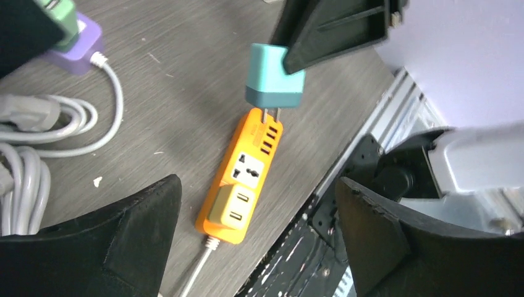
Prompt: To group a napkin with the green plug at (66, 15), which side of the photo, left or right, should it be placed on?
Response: left

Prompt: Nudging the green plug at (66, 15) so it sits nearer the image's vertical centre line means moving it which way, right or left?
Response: right

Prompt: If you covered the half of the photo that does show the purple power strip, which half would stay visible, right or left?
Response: right

